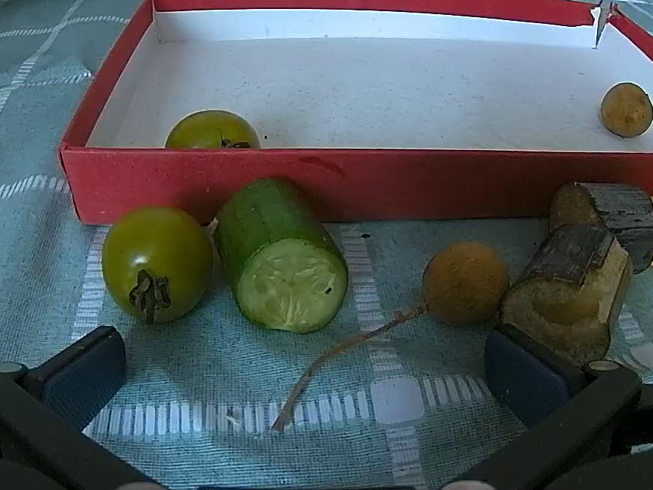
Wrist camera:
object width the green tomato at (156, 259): 3.2cm
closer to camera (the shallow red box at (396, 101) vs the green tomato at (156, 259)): the green tomato
